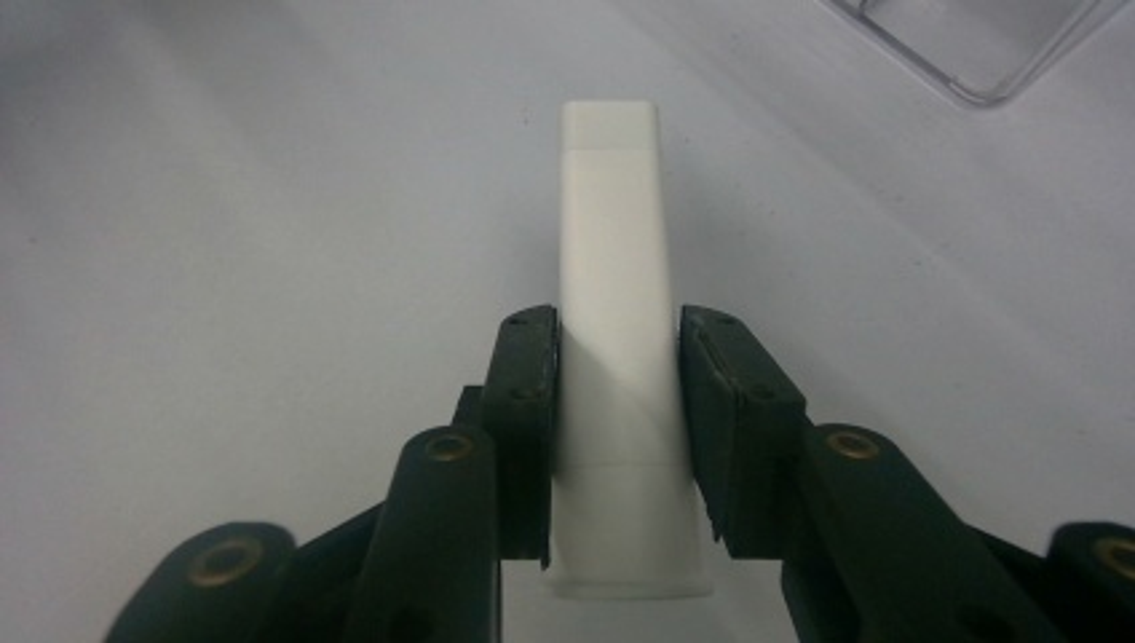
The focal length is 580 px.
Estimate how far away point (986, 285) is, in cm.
13.5
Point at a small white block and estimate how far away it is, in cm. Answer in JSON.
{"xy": [614, 269], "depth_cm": 8.4}
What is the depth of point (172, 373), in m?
0.172
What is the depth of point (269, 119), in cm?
18.9
